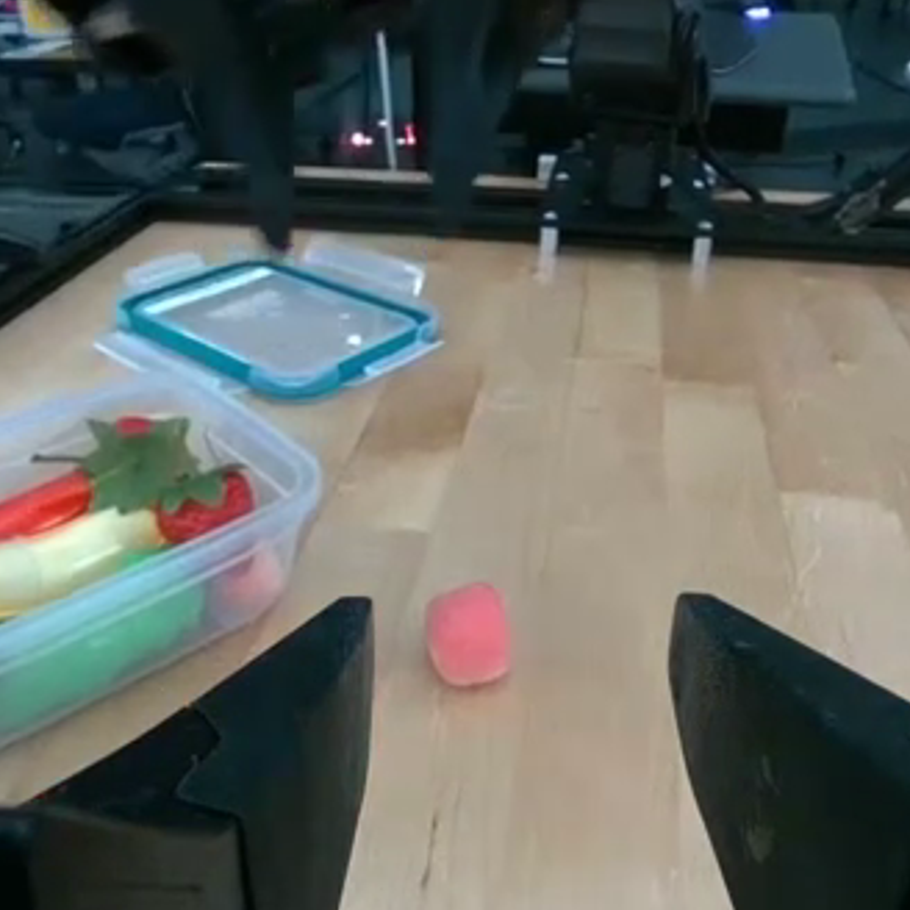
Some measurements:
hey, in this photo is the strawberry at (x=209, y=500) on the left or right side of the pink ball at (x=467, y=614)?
left
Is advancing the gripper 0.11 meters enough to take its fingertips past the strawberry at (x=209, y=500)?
No.
